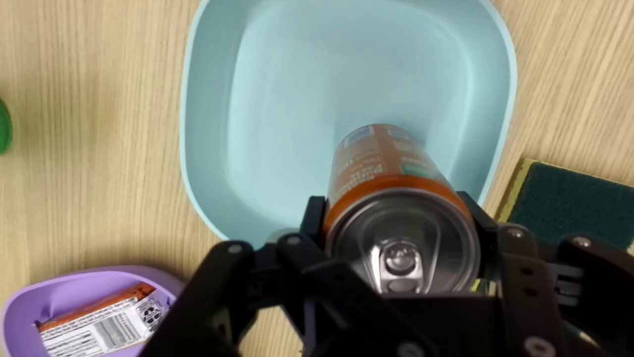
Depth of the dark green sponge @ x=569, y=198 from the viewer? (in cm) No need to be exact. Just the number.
21
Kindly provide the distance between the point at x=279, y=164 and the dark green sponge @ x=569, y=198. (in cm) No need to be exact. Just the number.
18
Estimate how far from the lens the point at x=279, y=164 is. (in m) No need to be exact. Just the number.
0.25
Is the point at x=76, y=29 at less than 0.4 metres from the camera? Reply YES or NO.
YES
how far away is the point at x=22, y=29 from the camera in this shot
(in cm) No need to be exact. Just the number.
25
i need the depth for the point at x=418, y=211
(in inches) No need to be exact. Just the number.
5
